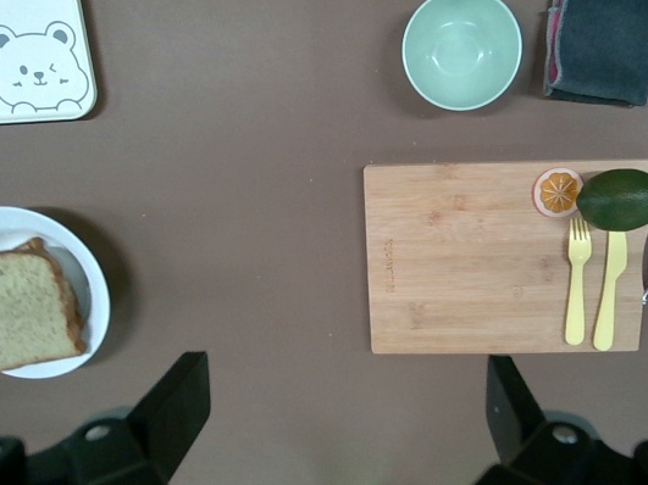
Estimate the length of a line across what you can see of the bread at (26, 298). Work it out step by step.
Physical span ≈ 14.0 cm
Edge pixels: (16, 248), (39, 361)
Span in pixels = √((39 − 16)² + (361 − 248)²) = 115 px
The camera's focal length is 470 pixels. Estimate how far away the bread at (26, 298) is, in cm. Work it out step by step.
Depth = focal length × physical span ÷ span in pixels = 470 × 14.0 ÷ 115 = 57.2 cm
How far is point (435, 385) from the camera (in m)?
0.61
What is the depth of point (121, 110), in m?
0.56
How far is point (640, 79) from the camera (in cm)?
50.5
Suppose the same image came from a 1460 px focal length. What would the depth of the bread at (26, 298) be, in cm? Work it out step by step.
Depth = focal length × physical span ÷ span in pixels = 1460 × 14.0 ÷ 115 = 177.7 cm
